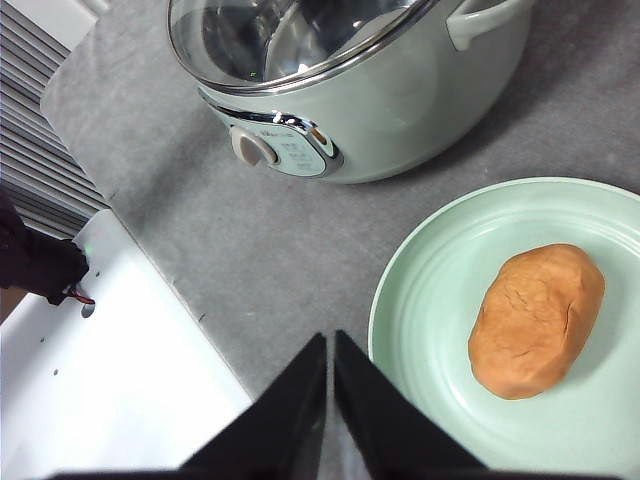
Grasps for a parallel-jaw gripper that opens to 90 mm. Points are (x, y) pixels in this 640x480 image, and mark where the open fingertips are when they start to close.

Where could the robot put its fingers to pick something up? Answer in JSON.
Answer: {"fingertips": [[473, 296], [608, 353]]}

